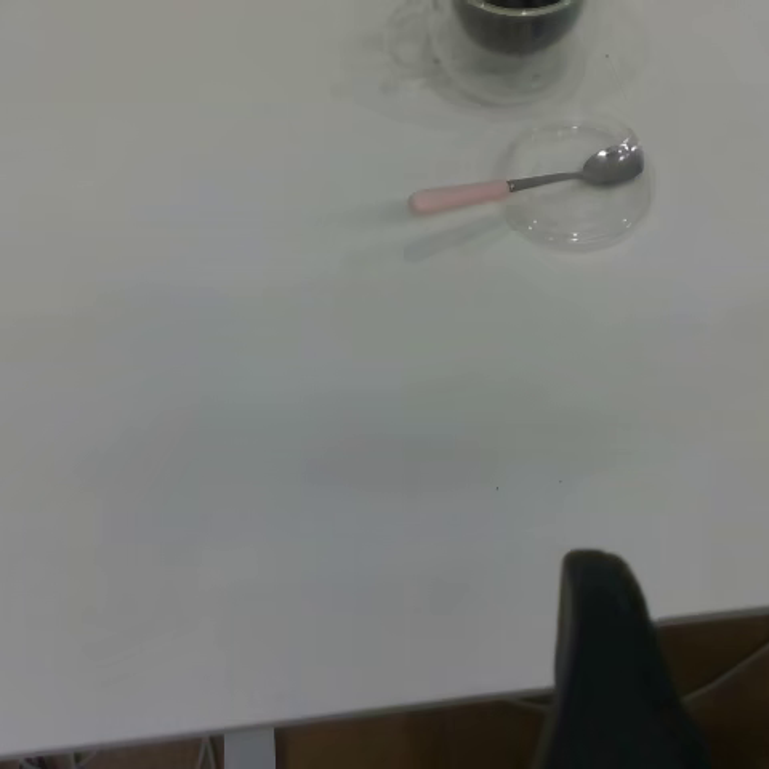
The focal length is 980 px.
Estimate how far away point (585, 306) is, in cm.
52.6
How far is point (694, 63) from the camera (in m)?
0.60
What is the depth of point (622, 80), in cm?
59.2
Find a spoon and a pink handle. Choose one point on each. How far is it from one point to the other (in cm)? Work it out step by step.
Spoon: pixel (616, 164), depth ≈ 56.1 cm
Pink handle: pixel (430, 201), depth ≈ 55.1 cm
Gap across the image ≈ 10.8 cm
Depth gap = 56.1 - 55.1 = 1.0 cm
Straight-line distance = sqrt(gap across the image^2 + depth gap^2) = sqrt(10.8^2 + 1.0^2) = 10.8 cm
